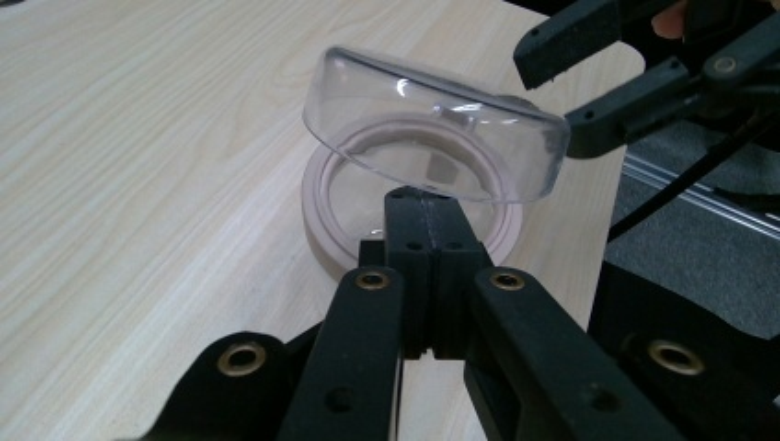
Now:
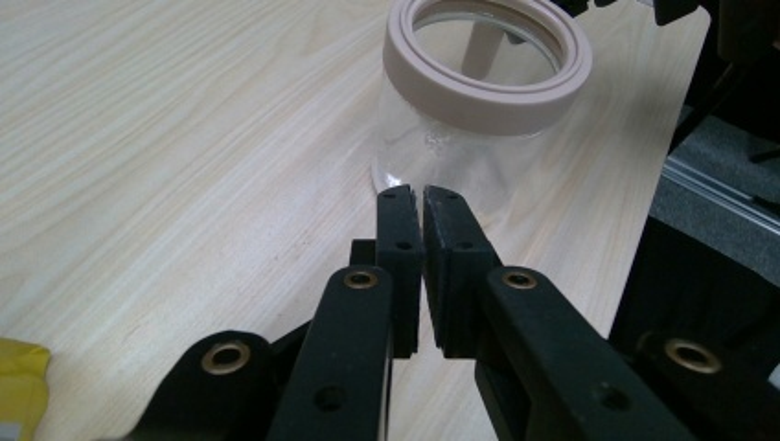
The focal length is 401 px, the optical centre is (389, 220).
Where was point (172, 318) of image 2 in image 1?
out of view
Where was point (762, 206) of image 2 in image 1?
[723, 197]
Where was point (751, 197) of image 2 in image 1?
[712, 189]
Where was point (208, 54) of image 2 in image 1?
[122, 168]
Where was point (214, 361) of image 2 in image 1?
on the gripper
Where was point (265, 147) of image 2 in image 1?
[186, 279]
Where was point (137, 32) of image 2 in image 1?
[40, 150]
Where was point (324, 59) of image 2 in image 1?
[249, 160]
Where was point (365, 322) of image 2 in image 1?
on the gripper
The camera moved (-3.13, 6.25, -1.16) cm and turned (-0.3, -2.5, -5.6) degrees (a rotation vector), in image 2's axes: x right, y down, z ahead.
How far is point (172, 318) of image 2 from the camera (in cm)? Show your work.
Match in image 1: out of view, so can't triangulate
Estimated depth ≈ 17.5 cm
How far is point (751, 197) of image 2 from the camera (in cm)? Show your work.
Match in image 1: (712, 189)
Lens distortion: small
Corrected for the turn = (712, 189) rotated by (0.3, 2.5, 5.6) degrees = (744, 219)
Disparity in y = 219 − 197 = 22 px
Pixels from centre = 219 − 220 = -1 px
Depth = (focal length × move down − pixels from centre × move ahead) ÷ disparity = (401 × 6.25 − (-1) × (-1.16)) ÷ 22 = (2506.25 − 1.16) ÷ 22 = 2505.09 ÷ 22 = 113.9 cm
